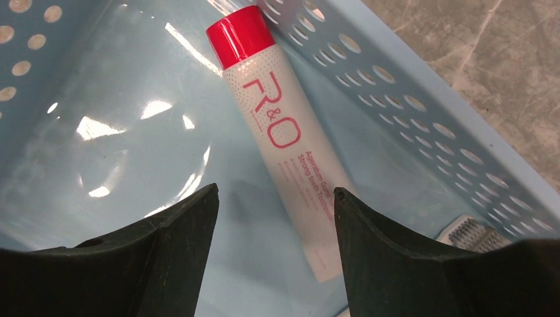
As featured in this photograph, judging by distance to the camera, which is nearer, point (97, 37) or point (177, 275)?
point (177, 275)

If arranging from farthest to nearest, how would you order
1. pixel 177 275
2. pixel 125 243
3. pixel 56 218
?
pixel 56 218
pixel 177 275
pixel 125 243

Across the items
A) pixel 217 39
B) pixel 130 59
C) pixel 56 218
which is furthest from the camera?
pixel 56 218

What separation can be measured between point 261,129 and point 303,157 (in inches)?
0.97

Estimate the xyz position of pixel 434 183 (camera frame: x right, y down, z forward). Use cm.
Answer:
(9.2, 1.6, 17.6)

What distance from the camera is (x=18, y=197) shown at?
0.166 metres

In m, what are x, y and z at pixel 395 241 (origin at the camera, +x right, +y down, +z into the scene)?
(0.030, 0.023, 0.078)

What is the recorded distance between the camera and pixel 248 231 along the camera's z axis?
7.03 inches

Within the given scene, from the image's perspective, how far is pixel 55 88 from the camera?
5.97 inches

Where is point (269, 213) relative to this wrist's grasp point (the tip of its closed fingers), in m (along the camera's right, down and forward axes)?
(-0.004, 0.016, 0.027)

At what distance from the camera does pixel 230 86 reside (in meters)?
0.136

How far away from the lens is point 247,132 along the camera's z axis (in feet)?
0.534

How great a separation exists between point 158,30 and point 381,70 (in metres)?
0.116

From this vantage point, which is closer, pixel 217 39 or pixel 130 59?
pixel 217 39

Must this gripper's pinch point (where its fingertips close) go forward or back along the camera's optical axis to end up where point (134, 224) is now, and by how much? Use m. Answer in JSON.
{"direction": "back", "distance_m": 0.056}

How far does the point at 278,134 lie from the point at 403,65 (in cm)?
6.9

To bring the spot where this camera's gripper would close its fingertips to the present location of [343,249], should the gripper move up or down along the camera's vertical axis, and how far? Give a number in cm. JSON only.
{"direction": "down", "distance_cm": 2.1}

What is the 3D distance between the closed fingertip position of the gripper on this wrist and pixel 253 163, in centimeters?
2.7

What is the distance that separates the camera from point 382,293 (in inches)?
2.88

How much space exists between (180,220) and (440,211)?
0.160 metres

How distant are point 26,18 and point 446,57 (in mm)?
203

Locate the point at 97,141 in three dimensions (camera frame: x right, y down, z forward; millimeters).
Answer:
(-106, -9, 160)

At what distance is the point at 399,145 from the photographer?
17.0 cm

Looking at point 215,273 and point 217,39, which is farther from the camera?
point 215,273

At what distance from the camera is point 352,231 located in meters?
0.106

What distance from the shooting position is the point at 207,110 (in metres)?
0.159

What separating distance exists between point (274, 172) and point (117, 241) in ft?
0.279
